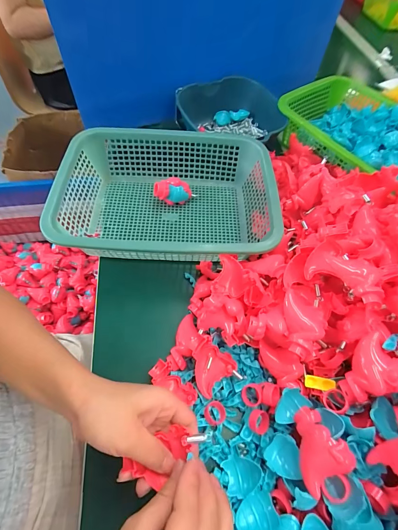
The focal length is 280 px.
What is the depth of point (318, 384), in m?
0.334
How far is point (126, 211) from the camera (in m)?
0.432
